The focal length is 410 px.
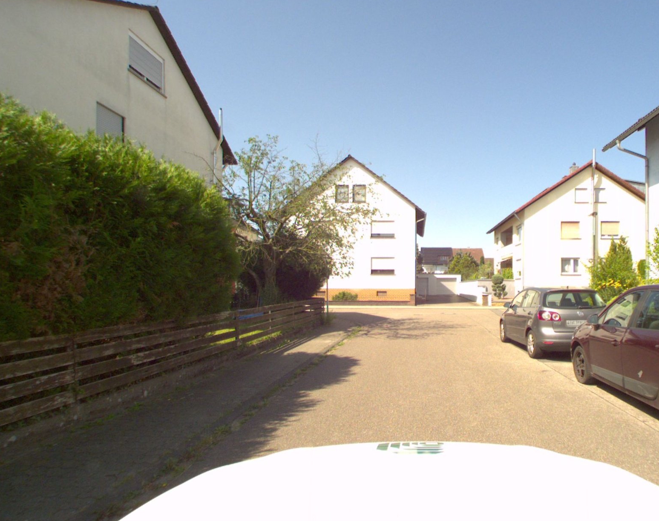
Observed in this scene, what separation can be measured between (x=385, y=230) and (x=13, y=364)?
93.5 ft

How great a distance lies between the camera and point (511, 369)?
7.07 metres

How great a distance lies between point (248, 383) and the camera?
6.92 m

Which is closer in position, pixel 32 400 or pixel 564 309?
pixel 32 400

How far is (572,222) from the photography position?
2862cm

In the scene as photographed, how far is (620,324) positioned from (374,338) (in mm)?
7772

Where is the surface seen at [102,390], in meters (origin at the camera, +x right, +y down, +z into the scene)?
(-2.63, 1.56, 5.45)

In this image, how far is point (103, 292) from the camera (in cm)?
543

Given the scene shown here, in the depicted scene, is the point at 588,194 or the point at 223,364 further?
the point at 588,194

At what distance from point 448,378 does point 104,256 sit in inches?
198

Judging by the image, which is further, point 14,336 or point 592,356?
point 592,356

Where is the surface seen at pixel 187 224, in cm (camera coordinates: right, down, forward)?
(-196, -49, 653)

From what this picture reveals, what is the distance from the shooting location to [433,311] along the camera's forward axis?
23098mm

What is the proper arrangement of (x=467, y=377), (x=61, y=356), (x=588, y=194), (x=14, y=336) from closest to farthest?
(x=14, y=336)
(x=61, y=356)
(x=467, y=377)
(x=588, y=194)

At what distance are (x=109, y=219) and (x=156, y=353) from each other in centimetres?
209

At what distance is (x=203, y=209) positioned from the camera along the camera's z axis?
683 cm

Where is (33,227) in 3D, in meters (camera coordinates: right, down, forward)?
(-2.52, -0.26, 4.20)

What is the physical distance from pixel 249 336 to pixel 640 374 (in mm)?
8797

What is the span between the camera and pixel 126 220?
556cm

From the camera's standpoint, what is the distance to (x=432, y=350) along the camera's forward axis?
369 inches

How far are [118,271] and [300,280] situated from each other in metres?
12.4

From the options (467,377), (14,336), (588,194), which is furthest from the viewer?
(588,194)

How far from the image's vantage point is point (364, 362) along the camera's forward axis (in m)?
8.41
